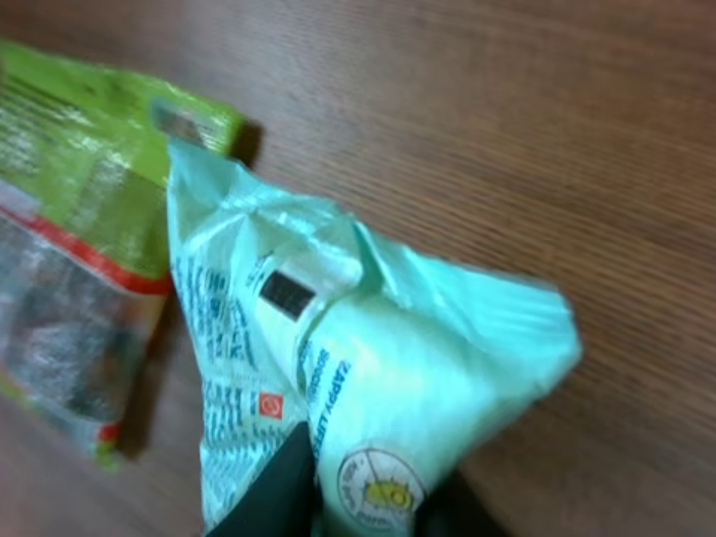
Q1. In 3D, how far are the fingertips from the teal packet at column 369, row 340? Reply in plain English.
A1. The straight-line distance between the gripper tips and the teal packet at column 369, row 340 is 1.1 in.

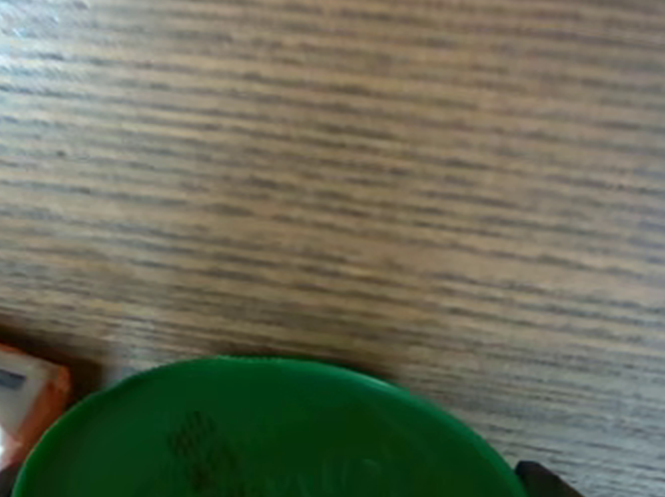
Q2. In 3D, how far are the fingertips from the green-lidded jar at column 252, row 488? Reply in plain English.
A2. The straight-line distance between the gripper tips and the green-lidded jar at column 252, row 488 is 0.9 in.

